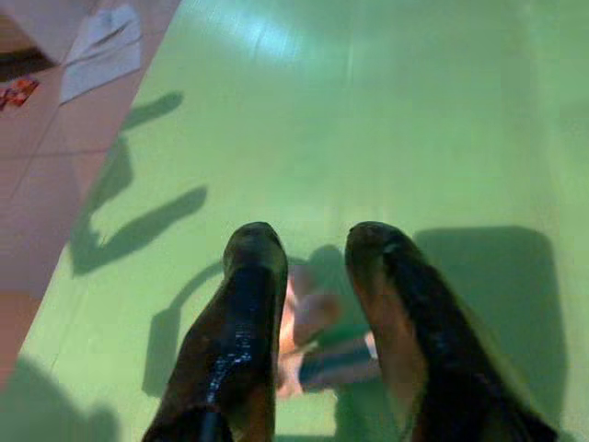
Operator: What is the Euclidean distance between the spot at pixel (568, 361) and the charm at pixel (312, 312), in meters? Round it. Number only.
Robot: 0.08
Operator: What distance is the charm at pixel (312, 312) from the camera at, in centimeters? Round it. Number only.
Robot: 13
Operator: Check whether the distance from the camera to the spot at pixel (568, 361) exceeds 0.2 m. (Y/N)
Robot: N.
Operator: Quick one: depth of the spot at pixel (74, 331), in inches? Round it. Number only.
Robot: 7
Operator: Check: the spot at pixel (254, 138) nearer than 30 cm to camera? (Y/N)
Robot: Y.
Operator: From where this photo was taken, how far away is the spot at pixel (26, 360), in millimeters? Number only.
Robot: 169
